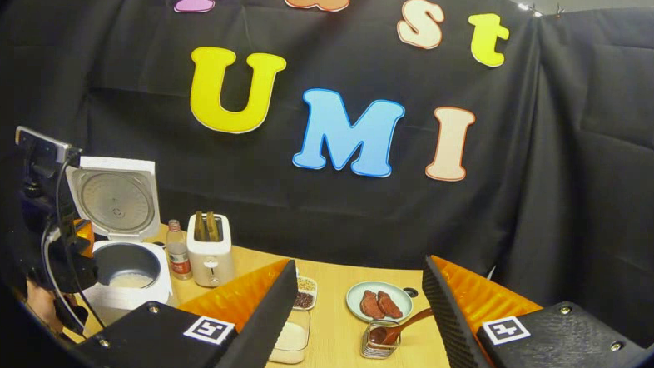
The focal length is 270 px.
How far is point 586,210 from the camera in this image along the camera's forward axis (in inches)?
22.16

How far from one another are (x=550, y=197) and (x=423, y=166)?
519mm

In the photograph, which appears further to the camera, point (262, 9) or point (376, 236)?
point (376, 236)

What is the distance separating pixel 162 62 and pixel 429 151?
104.8 cm

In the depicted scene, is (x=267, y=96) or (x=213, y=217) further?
(x=267, y=96)

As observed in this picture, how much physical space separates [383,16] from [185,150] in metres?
0.889

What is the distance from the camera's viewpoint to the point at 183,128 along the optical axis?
0.821m

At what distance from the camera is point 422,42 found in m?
0.794

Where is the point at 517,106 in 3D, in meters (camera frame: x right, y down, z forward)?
(0.792, -0.349, 0.857)

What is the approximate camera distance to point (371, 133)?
876mm

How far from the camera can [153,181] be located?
501 millimetres

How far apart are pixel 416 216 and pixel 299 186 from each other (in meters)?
0.453

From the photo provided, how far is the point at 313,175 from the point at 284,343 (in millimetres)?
607

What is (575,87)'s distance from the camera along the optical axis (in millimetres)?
601

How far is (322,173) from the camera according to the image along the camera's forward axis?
2.972 feet

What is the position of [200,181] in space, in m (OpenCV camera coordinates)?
(-0.456, 0.004, 0.887)

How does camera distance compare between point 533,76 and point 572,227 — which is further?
point 533,76

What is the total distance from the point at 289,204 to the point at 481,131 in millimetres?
788

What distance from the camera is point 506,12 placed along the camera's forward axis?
2.476 ft

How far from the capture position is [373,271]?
87.6cm

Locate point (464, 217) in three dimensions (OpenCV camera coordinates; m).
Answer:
(0.551, 0.171, 0.975)
